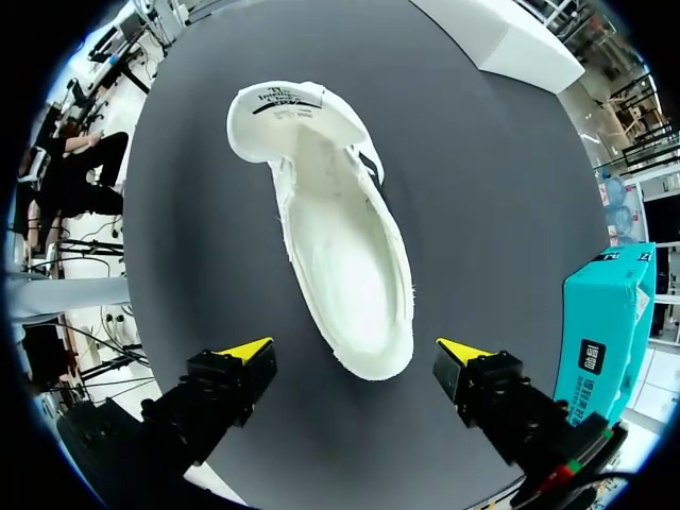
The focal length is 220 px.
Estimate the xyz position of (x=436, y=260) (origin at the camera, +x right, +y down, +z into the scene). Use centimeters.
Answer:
(9.0, -0.1, 23.8)

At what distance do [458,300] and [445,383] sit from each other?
0.555 feet

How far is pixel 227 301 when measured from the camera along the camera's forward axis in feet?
0.742

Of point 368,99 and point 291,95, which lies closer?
point 291,95

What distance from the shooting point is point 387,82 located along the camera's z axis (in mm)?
241

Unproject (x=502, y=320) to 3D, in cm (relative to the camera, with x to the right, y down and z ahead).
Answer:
(19.3, 7.7, 24.2)

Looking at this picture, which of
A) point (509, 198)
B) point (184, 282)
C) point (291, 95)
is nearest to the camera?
point (291, 95)

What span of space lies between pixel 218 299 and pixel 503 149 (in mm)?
436

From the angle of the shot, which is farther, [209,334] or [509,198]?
[509,198]

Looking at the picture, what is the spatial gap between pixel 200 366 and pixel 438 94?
0.384 m

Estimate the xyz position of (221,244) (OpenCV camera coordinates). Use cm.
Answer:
(-15.6, -1.9, 22.7)

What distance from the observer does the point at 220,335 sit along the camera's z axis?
225 millimetres

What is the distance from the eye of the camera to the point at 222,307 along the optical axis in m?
0.225

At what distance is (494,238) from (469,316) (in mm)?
103

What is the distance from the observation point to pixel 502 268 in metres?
0.243

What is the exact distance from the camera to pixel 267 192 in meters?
0.231

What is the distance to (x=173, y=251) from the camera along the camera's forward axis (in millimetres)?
223

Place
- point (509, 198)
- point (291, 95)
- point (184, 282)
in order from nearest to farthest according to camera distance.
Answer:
point (291, 95), point (184, 282), point (509, 198)

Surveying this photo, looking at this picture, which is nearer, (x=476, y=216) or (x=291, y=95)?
(x=291, y=95)

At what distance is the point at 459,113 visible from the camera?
245 mm

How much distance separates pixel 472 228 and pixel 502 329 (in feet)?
0.463

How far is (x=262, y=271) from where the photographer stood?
0.751 ft

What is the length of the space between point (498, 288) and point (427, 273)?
10.6cm
